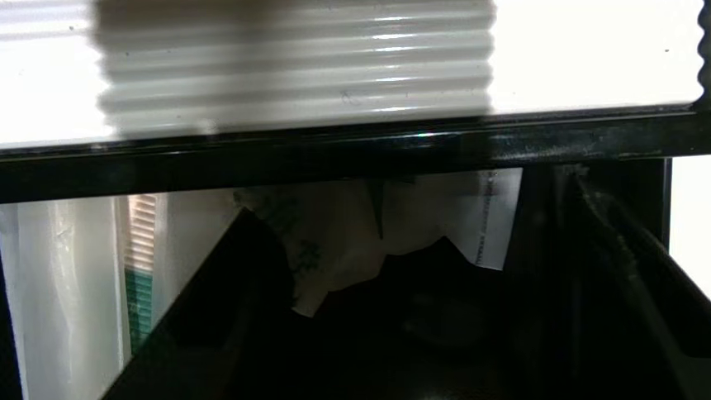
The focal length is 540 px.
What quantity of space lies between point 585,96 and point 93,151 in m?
0.086

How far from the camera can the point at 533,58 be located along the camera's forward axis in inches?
3.56

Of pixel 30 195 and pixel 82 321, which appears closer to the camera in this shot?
pixel 30 195

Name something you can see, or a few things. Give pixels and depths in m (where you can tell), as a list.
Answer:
- long packet (70,307): 0.142 m
- crumpled pouch (334,241)

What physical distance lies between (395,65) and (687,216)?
26.6 cm

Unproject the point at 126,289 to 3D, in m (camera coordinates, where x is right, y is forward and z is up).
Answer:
(-0.060, 0.145, -0.024)

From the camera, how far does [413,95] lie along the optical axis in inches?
3.63

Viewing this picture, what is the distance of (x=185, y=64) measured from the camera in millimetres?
94

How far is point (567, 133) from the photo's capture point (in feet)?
0.297

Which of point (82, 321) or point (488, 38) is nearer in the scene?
point (488, 38)

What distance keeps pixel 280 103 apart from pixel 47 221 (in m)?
0.081

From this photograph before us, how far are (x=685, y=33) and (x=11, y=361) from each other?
0.186 meters

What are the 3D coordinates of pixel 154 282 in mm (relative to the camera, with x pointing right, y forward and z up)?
(-53, 147, -22)

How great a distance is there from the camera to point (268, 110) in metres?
0.094

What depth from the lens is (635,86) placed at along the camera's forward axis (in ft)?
0.296

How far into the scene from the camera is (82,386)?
144mm

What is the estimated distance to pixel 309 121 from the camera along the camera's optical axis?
94 millimetres

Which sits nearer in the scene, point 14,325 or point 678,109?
point 678,109
